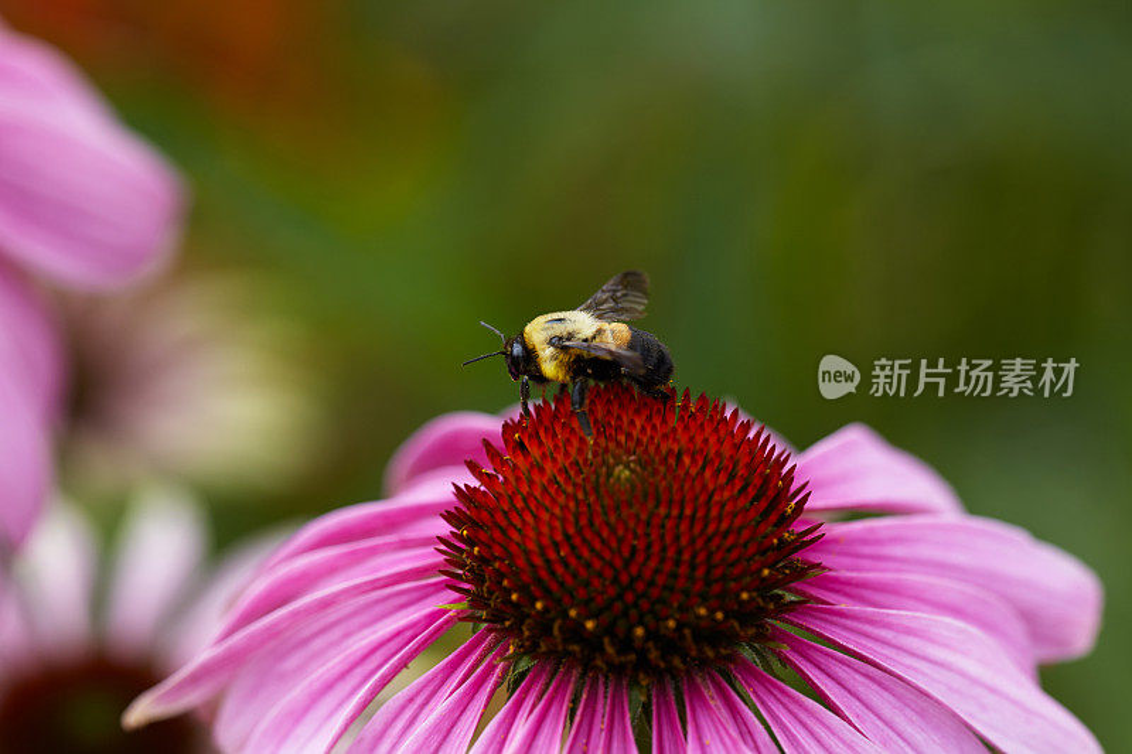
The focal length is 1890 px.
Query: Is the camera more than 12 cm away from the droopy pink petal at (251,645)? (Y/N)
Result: Y
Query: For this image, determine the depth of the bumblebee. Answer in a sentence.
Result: That's 16.5 cm.
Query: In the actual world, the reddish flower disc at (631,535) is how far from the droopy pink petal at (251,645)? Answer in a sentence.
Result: That's roughly 3.4 cm.
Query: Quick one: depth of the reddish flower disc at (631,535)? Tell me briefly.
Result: Roughly 15.3 cm.
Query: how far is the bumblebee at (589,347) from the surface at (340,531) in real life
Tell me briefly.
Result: Roughly 2.8 cm.
